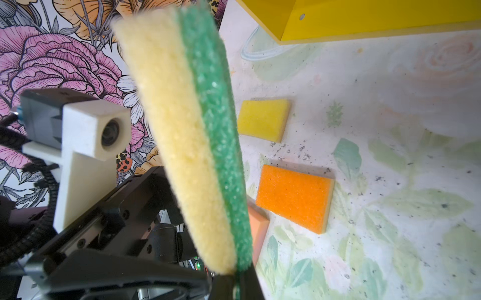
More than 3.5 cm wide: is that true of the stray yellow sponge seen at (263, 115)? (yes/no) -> Yes
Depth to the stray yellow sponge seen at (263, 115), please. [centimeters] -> 31.9 cm
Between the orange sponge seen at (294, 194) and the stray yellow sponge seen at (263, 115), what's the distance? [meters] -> 0.149 m
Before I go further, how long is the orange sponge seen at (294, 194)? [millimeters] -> 113 mm
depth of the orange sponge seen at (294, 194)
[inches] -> 9.8 in
